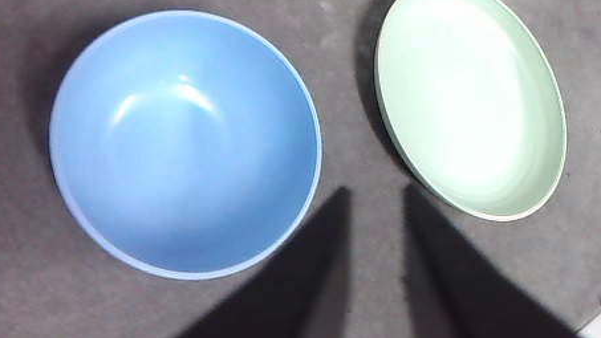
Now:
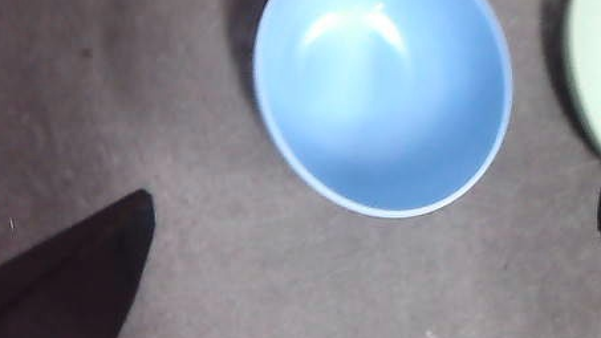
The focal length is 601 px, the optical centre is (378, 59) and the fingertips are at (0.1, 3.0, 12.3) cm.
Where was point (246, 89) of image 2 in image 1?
[52, 181]
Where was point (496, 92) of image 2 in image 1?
[307, 144]
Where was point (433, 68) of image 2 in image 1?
[248, 129]
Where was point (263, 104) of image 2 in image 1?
[66, 195]
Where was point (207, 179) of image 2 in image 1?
[21, 279]
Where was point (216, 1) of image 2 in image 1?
[15, 96]
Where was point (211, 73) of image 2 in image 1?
[15, 169]
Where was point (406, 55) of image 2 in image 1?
[220, 120]
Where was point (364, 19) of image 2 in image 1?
[173, 92]
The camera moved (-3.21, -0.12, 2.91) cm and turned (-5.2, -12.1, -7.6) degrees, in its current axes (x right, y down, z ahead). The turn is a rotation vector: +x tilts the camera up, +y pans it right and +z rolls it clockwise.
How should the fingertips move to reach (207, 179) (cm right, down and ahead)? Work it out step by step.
In image 1: (21, 279)
Lens distortion: small
With the camera's turn undone = (21, 279) rotated by (5.2, 12.1, 7.6) degrees = (163, 166)
Disparity in x = 163 − 207 = -44 px
Pixels from centre = 163 − 378 = -215 px
Depth = (focal length × move right − pixels from centre × move ahead) / disparity = (601 × (-3.21) − (-215) × 2.91) / (-44) = (-1929.21 − (-625.65)) / (-44) = -1303.56 / (-44) = 29.6 cm
Right of the camera = (x − centre x) × depth / focal length = (207 − 378) × 29.6 / 601 = -8.4 cm
Down from the camera = (y − centre y) × depth / focal length = (179 − 59) × 29.6 / 601 = 5.9 cm
From the fingertips = (right, down, depth) − fingertips = (-8.4, 5.9, 29.6) − (0.1, 3.0, 12.3) = (-8.5, 2.9, 17.3) cm
Between the fingers? no
